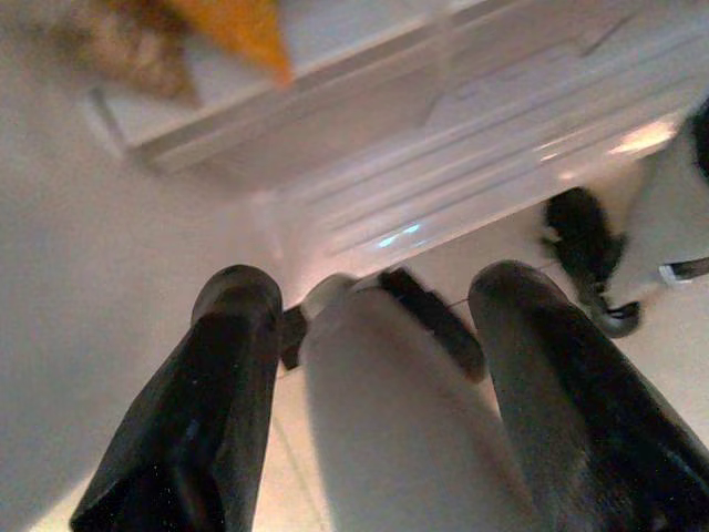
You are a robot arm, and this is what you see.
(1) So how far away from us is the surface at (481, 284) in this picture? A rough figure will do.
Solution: approx. 103mm
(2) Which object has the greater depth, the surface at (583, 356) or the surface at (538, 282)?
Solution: the surface at (538, 282)
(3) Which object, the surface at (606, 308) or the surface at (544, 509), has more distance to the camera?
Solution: the surface at (606, 308)
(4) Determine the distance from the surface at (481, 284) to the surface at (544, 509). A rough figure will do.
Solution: approx. 46mm
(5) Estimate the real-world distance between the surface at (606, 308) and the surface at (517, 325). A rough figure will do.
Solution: approx. 557mm
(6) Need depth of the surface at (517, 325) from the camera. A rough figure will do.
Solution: approx. 80mm
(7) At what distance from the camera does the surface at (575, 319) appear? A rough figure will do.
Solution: approx. 74mm
